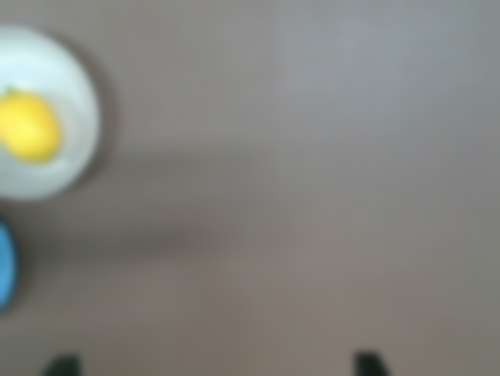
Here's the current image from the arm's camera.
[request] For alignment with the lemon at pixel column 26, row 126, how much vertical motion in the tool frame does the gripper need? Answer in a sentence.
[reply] In the gripper's frame, the lemon at pixel column 26, row 126's up/down displacement from the approach line is 0.089 m up.
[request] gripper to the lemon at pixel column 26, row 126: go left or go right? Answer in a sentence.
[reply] The lemon at pixel column 26, row 126 is positioned to the gripper's left.
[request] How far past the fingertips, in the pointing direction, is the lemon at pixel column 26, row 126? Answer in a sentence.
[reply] Measured along the approach axis, the fingertips are short of the lemon at pixel column 26, row 126 by 0.357 m.
